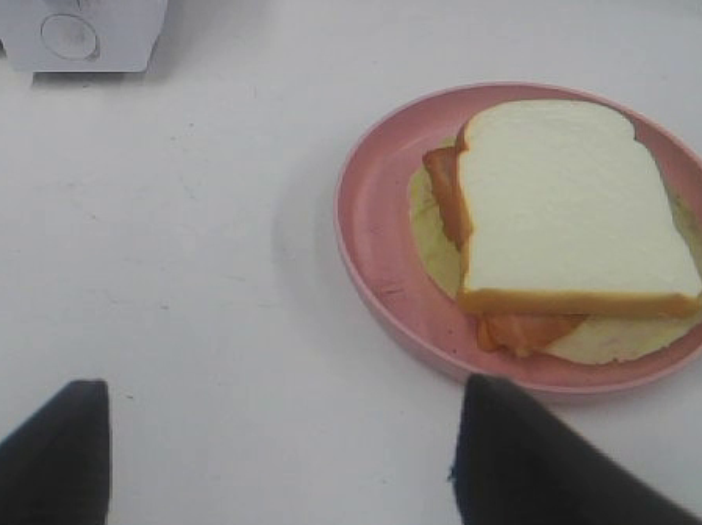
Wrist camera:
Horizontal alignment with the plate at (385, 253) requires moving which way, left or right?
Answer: right
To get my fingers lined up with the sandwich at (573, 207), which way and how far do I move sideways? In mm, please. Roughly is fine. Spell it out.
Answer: right by one hundred forty-eight millimetres
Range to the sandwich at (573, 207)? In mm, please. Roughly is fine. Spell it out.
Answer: three hundred eighty-six millimetres
